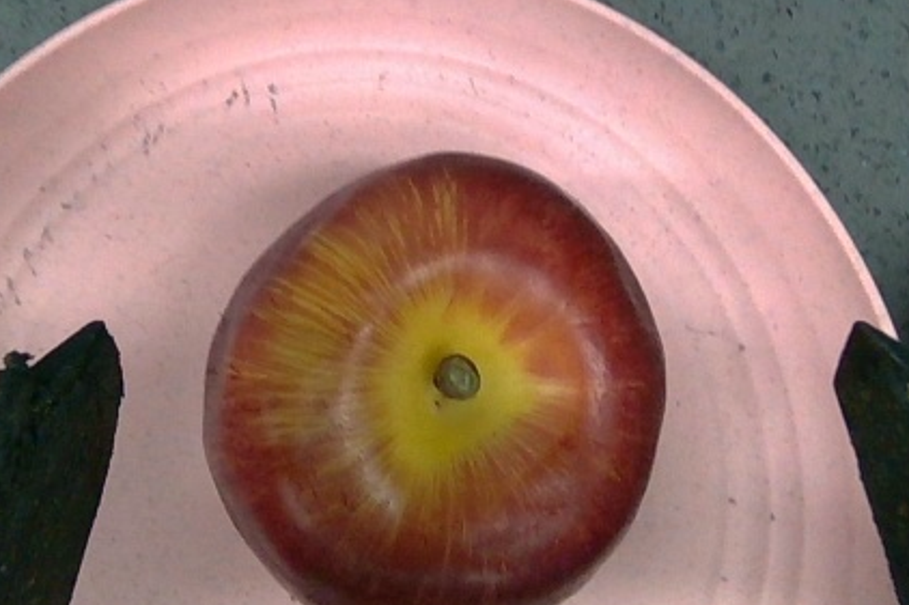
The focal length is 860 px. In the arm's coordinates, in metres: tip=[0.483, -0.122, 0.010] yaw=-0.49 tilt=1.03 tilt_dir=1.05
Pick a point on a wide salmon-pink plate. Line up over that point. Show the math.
Wide salmon-pink plate: pixel (115, 179)
Spot straight below the gripper: (448, 406)
Error right in the image ≈ -0.069 m
Error up in the image ≈ 0.065 m
Image right, in the arm's axes = (cos(yaw), sin(yaw)) = (cos(-0.49), sin(-0.49)) = (0.882, -0.471)
Image up, in the arm's axes = (-sin(yaw), cos(yaw)) = (0.471, 0.882)
Move = error right · image right + error up · image up = -0.069 · (0.882, -0.471) + 0.065 · (0.471, 0.882) = (-0.030, 0.090) m
Goal = tip + move = (0.483, -0.122) + (-0.030, 0.090) = (0.453, -0.032) m
Distance to move = √((-0.030)² + 0.090²) = 0.095 m
Lined up before the move (within 0.02 m)? 0.095 ≥ 0.02, so no
